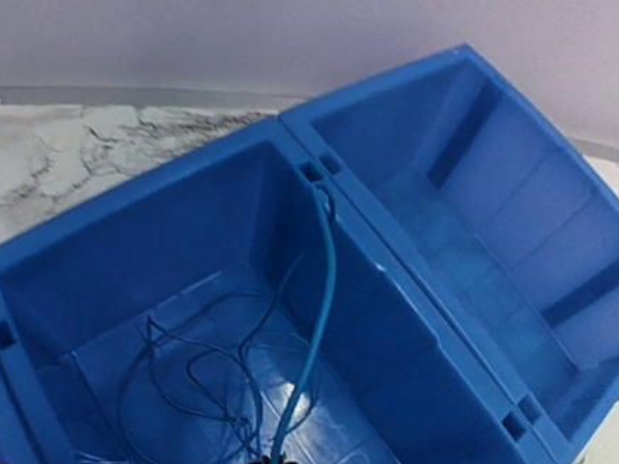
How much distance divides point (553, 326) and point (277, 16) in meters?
0.303

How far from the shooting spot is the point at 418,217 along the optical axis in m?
0.341

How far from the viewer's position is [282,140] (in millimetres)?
211

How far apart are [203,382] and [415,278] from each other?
13.8cm

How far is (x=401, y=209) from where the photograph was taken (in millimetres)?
342

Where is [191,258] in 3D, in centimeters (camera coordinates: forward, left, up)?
(25.0, 6.4, -1.4)

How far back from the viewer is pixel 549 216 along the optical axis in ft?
0.918

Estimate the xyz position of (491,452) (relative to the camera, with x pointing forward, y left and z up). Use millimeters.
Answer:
(174, -77, -90)

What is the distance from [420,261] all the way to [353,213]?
34 mm

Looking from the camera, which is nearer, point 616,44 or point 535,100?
point 616,44

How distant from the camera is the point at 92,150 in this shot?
0.322 m

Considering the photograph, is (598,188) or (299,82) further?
(299,82)

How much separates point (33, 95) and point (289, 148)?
10.98 inches

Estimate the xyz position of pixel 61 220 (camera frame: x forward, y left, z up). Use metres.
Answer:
(0.171, 0.098, 0.005)

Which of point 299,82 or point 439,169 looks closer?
point 439,169

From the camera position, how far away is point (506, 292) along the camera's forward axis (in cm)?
32.5

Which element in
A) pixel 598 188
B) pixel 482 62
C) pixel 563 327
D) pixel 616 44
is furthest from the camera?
pixel 616 44

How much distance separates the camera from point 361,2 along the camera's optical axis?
321 mm

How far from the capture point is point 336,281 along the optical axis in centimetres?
21.8

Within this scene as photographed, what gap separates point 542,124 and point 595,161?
235 mm

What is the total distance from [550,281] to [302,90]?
25.0cm

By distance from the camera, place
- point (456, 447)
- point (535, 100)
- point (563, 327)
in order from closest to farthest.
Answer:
point (456, 447), point (563, 327), point (535, 100)

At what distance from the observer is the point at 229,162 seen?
20.4 cm
